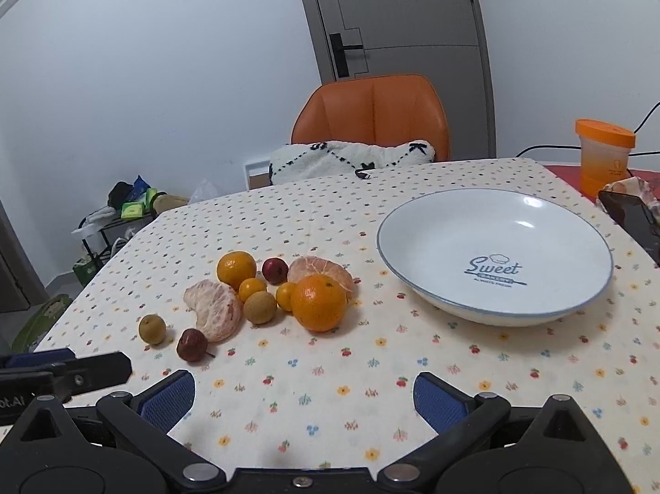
The distance from the camera to the white plate is 27.7 cm.
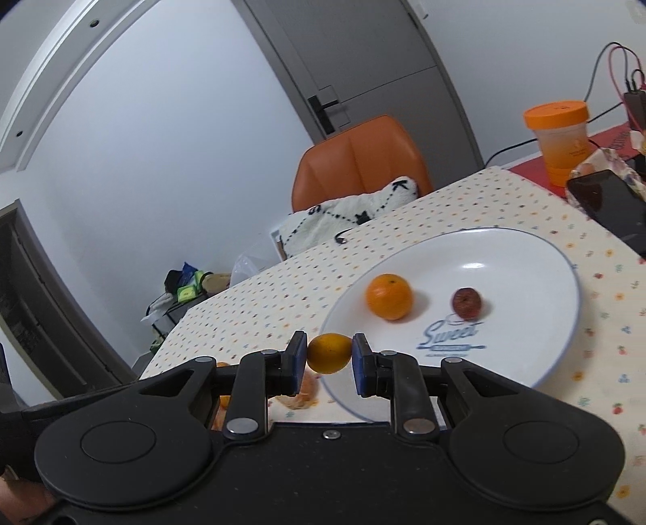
The distance from the camera to the dark red fruit is 21.7 cm.
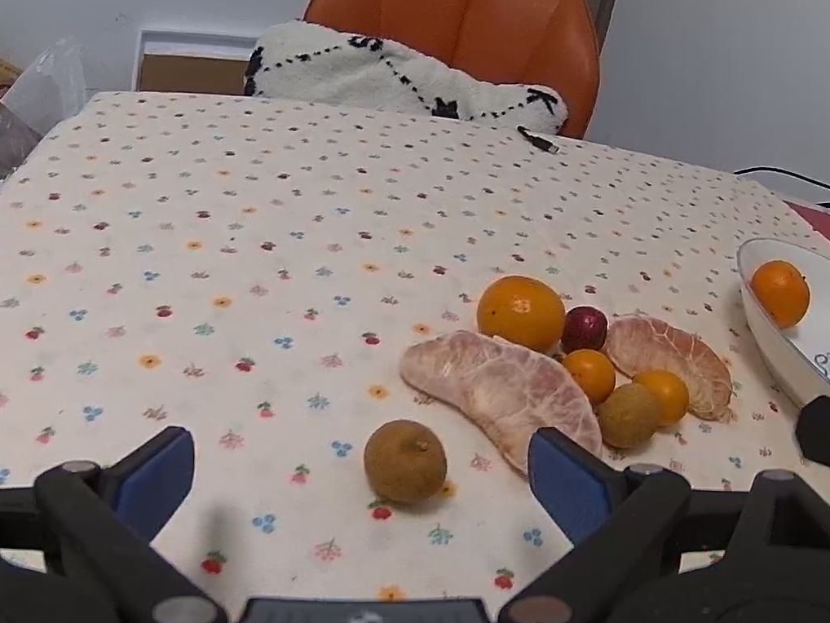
The distance from the camera to the brownish round fruit at x=403, y=452 is 18.3 cm.
